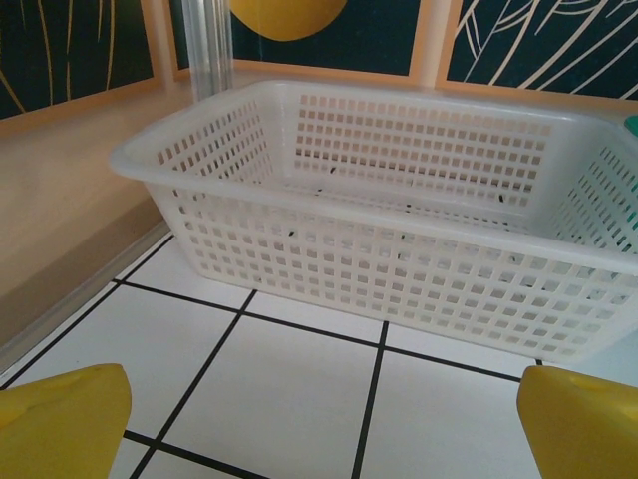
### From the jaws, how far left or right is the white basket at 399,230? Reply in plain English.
The side offset from the fingertips to the white basket at 399,230 works out to 3.7 cm right.

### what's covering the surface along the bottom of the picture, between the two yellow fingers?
white tiles with dark grout lines

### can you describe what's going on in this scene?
a white plastic basket with a grid of holes sits on a white tiled surface with dark grout lines. behind it are dark decorative panels with orange borders, showing pale lines and a yellow rounded shape. two yellow gripper fingers poke in from the bottom corners.

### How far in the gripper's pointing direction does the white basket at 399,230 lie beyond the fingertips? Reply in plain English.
Moving straight along its axis, the tool tip reaches the level of the white basket at 399,230 after 10.3 cm.

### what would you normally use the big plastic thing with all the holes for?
holding or storing small items

